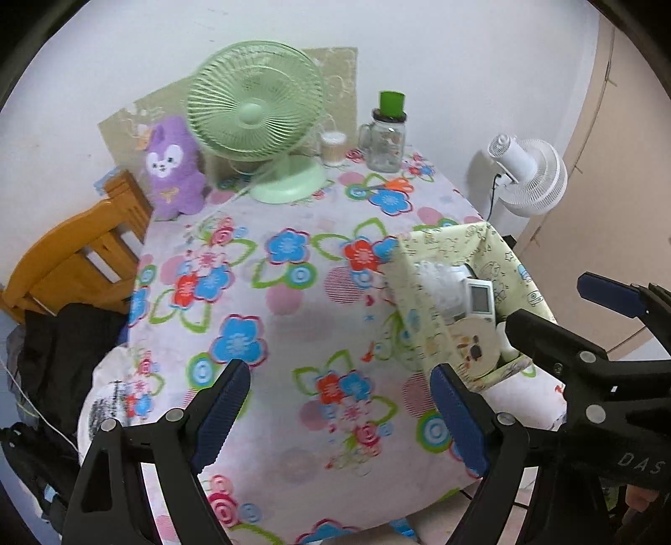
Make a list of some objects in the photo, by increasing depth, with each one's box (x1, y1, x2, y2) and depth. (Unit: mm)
green electric fan: [187, 41, 325, 204], 267 mm
white digital device: [462, 278, 495, 326], 297 mm
clear plastic bag: [415, 260, 470, 325], 309 mm
floral storage box: [382, 222, 555, 392], 335 mm
purple plush toy: [145, 116, 206, 220], 423 mm
glass mason jar: [359, 109, 406, 173], 469 mm
orange scissors: [367, 176, 414, 194], 511 mm
small white fan: [488, 133, 568, 217], 556 mm

